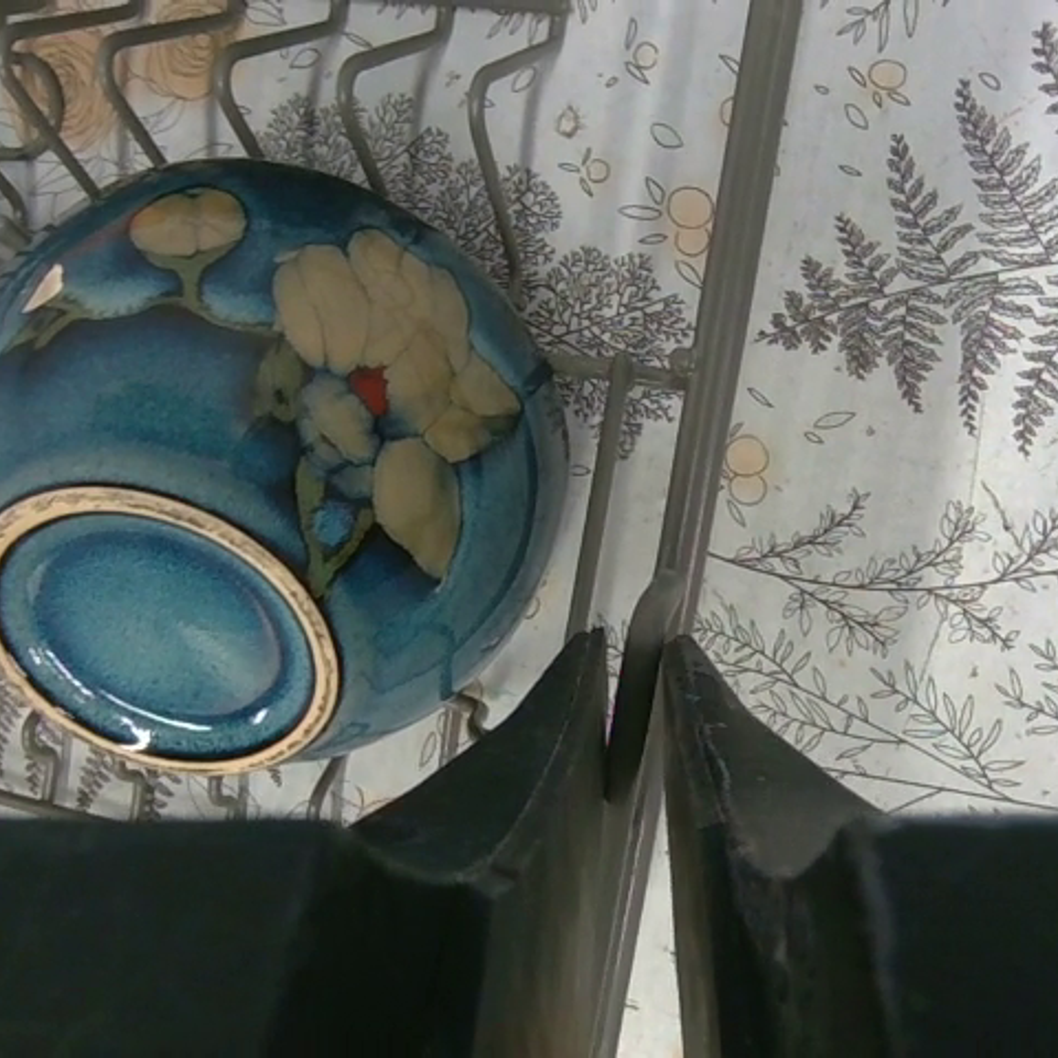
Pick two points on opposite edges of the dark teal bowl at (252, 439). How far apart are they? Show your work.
True size ~ 10.3 cm
Opposite edges: (85, 210), (401, 728)
Size in pixels = sqrt((401 - 85)**2 + (728 - 210)**2) = 607 px
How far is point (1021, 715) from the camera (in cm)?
21.7
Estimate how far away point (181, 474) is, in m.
0.142
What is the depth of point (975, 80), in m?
0.209
